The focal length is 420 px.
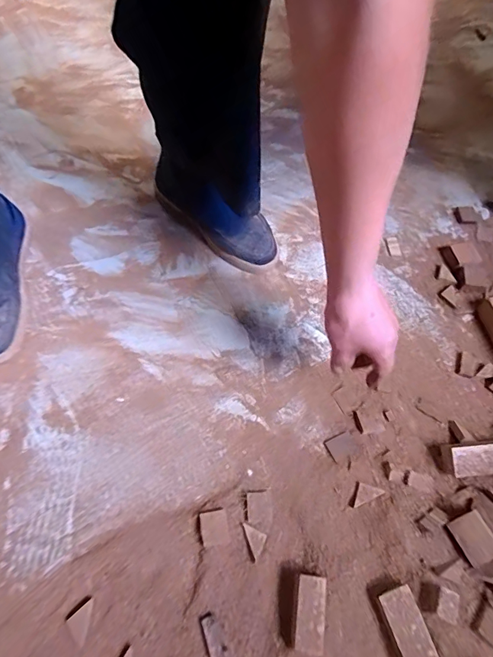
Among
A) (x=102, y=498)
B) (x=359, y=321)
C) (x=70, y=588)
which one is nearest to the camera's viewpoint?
(x=359, y=321)

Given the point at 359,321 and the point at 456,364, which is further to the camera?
the point at 456,364

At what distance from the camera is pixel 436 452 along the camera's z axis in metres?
0.554

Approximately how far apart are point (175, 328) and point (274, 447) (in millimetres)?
220

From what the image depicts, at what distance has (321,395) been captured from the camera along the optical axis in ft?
1.907

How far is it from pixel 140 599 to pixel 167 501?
0.333 feet

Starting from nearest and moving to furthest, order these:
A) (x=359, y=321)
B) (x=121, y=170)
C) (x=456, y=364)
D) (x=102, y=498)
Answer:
1. (x=359, y=321)
2. (x=102, y=498)
3. (x=456, y=364)
4. (x=121, y=170)

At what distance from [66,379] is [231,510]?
0.280 m

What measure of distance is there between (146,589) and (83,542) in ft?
0.292

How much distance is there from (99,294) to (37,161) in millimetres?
322

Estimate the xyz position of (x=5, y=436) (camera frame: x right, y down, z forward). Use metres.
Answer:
(-0.306, 0.137, 0.532)

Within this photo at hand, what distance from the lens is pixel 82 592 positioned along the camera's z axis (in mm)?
454

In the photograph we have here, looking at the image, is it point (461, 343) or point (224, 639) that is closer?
point (224, 639)

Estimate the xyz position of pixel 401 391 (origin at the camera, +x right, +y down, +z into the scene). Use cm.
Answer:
(22.3, 9.1, 60.4)

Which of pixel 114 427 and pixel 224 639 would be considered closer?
pixel 224 639

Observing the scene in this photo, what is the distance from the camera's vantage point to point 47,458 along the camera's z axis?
52.2cm

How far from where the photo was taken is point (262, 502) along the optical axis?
0.505m

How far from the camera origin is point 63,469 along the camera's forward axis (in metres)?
0.518

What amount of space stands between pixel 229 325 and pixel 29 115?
0.604 meters

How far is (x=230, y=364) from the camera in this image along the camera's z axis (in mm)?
594

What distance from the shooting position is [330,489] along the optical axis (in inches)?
20.52

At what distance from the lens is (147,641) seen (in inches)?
17.21

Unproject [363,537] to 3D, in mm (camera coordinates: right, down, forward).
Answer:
(139, 249, 498)
